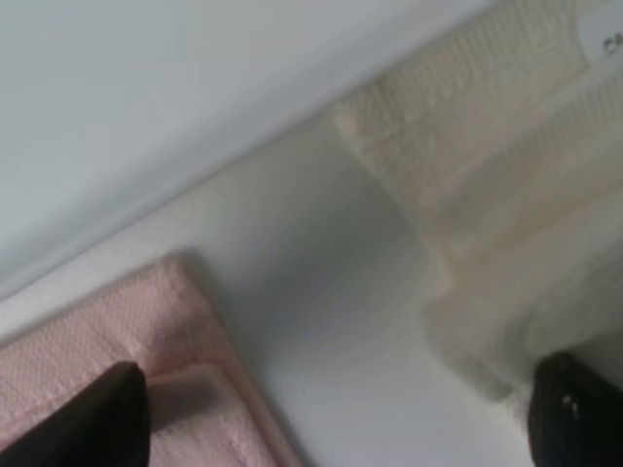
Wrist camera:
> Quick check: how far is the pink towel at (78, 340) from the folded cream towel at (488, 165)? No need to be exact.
About 0.09 meters.
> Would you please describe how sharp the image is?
Rather soft and slightly blurry
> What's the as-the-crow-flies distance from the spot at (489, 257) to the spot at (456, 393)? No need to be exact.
About 0.03 meters.
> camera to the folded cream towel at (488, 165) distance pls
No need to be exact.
About 0.11 meters.
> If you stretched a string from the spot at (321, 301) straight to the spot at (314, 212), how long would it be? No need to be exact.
About 0.02 meters.
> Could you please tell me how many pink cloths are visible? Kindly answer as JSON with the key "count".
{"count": 1}
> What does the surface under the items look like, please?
A smooth, plain, pale grey-white surface
